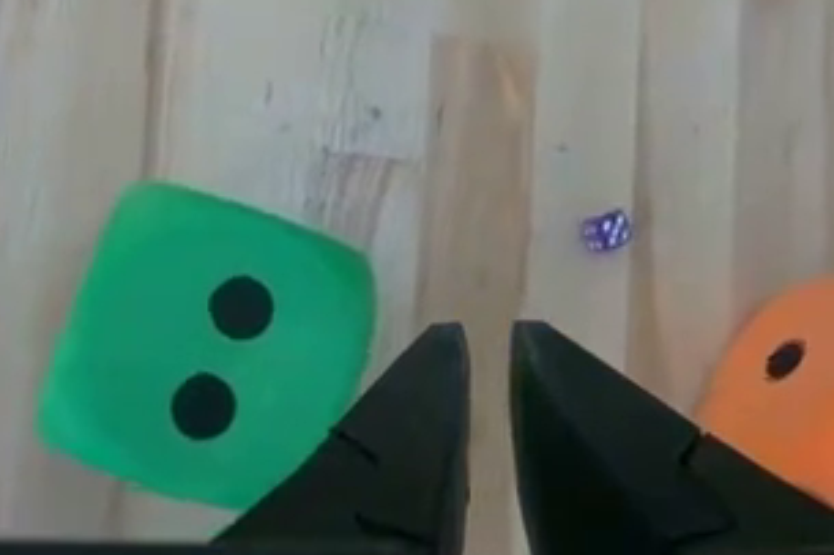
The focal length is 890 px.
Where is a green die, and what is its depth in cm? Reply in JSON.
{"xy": [220, 326], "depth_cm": 23.1}
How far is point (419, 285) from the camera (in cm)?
32.9
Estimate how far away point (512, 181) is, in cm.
34.2
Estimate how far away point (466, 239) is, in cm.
33.5
